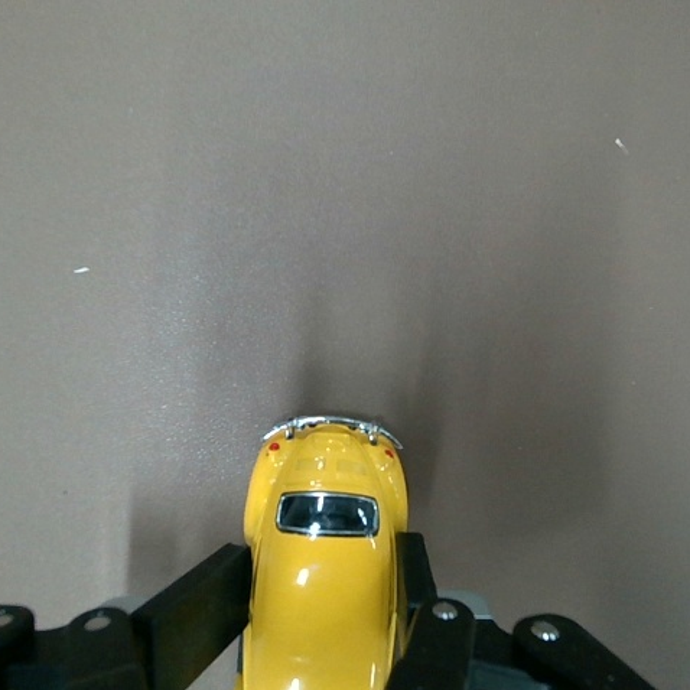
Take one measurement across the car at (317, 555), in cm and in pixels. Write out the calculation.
Actual span ≈ 3.7 cm
Edges: (252, 552), (395, 559)
Apparent span = √((395 - 252)² + (559 - 552)²) = 143 px
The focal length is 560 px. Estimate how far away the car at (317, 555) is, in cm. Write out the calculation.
Depth = focal length × actual span / apparent span = 560 × 3.7 / 143 = 14.5 cm
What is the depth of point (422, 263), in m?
0.179
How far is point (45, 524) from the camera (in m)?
0.169
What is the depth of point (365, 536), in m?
0.141
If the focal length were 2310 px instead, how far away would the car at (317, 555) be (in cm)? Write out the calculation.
Depth = focal length × actual span / apparent span = 2310 × 3.7 / 143 = 59.8 cm
